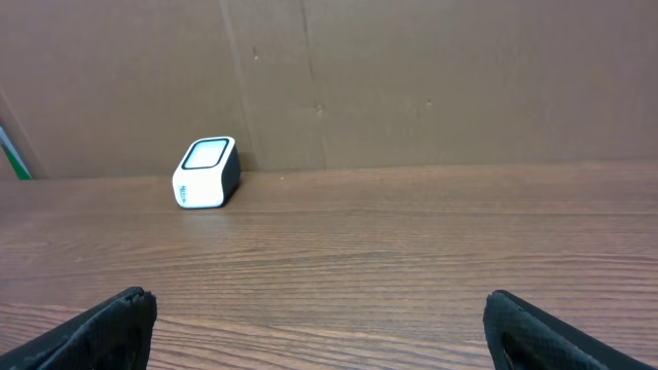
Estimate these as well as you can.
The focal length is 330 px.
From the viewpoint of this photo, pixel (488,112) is 55 cm away.
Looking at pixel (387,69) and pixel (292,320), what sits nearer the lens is pixel (292,320).
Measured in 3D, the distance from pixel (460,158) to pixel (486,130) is 7 cm.
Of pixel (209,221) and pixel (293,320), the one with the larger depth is pixel (209,221).
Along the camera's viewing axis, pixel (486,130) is 56 cm out.
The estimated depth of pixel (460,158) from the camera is 60 cm.
